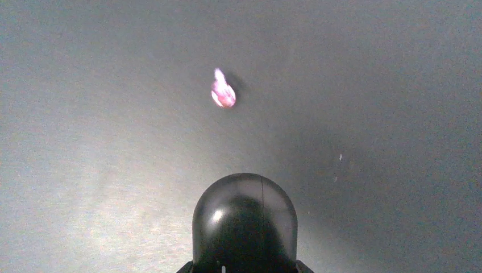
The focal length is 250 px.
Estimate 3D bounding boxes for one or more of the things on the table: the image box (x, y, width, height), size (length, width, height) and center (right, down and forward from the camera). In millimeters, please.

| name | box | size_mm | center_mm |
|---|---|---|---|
| pink foil-wrapped candy | [211, 68, 25, 40] | [31, 16, 16] | [-17, -37, 195] |

